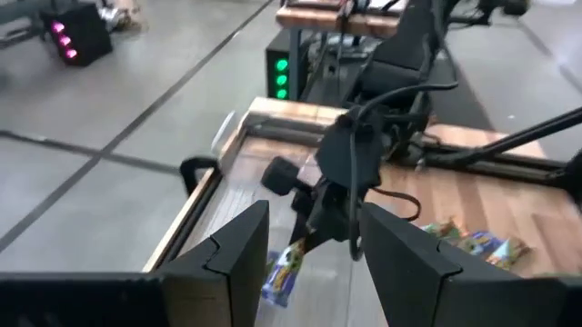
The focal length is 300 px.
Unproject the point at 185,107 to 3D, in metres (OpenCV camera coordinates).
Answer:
(-0.880, -0.479, 2.391)

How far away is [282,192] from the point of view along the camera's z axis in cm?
37.1

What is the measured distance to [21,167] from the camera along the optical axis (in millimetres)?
1832

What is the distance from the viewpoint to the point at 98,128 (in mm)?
2159

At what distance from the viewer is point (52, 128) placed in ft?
7.020

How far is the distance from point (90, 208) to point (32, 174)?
54.4 centimetres

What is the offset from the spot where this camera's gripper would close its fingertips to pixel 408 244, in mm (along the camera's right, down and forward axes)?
(19, 0, -37)

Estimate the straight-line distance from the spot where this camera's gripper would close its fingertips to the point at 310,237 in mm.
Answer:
309

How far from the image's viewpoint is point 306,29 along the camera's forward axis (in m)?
1.633

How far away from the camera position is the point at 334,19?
1.574 m

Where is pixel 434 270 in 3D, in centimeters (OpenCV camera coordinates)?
(3.0, 2.2, 6.2)

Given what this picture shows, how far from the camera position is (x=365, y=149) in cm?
27.9

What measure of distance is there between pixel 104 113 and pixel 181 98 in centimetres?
59.7

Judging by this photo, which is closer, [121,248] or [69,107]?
[121,248]

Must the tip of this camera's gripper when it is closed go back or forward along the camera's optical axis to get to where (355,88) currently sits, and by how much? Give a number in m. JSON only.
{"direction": "forward", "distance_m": 0.230}

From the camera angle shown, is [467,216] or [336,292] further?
[467,216]

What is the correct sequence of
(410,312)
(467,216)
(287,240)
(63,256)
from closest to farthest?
(410,312) < (287,240) < (467,216) < (63,256)

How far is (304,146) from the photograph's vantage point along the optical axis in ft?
2.395

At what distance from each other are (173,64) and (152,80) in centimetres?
35.5

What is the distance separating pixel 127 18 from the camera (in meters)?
3.613

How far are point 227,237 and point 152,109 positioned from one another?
2595 millimetres

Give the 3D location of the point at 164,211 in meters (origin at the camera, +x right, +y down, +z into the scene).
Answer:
(-0.709, 0.247, 1.614)

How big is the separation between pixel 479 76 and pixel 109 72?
11.936ft

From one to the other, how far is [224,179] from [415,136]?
45.1cm

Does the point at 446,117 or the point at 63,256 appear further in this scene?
the point at 446,117

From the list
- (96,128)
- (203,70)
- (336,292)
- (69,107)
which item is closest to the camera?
(336,292)

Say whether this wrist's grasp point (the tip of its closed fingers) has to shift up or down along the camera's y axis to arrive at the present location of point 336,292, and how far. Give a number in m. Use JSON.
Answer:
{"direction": "down", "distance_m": 0.182}
